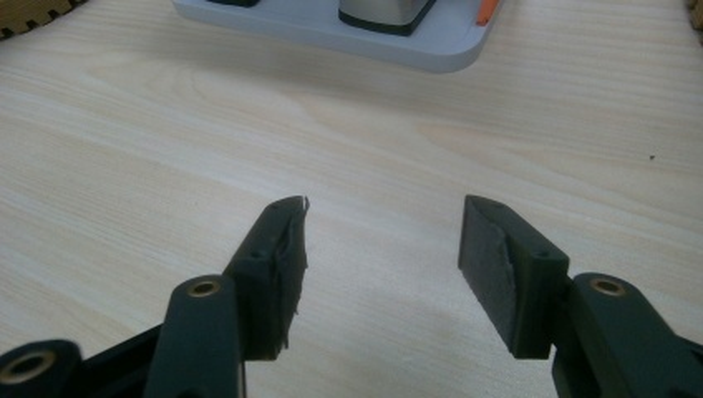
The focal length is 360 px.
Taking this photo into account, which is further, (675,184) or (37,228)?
(37,228)

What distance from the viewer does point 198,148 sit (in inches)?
8.14

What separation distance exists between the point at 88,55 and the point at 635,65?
1.173ft

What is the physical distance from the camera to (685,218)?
0.482ft

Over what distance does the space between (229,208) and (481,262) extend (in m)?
0.133

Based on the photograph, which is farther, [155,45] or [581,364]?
[155,45]

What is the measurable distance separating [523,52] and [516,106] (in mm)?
41

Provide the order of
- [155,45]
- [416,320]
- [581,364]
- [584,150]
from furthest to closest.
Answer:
[155,45] → [584,150] → [416,320] → [581,364]

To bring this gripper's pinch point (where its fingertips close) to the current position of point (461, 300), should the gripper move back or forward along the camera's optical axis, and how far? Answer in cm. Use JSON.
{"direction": "forward", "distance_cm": 3.3}

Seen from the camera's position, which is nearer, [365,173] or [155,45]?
[365,173]

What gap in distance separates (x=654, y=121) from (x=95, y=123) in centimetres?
31.5

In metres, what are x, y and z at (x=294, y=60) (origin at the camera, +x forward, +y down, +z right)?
(0.230, -0.088, -0.036)

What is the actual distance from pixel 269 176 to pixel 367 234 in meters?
0.062

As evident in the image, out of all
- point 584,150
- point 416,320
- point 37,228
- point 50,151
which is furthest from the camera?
point 50,151

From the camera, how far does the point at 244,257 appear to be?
70 millimetres

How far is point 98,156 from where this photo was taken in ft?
0.706

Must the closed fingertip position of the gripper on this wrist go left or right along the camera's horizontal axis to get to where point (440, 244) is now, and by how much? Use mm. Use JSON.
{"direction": "right", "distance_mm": 30}

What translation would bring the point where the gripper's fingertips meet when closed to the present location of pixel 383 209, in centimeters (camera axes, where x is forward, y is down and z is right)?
(5.8, -0.1, 0.7)

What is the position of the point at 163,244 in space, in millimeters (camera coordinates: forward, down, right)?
(179, 23, -94)

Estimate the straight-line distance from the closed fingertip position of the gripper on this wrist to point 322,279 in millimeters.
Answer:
58

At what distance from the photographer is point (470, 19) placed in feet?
0.672

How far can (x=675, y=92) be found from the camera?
17.6 centimetres

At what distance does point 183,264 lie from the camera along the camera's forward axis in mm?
172

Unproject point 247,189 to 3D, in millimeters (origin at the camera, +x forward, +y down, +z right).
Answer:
(187, -5, -54)

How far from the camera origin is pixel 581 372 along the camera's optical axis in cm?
6.4

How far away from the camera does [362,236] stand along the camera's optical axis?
165mm

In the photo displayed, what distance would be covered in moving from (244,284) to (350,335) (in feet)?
0.289
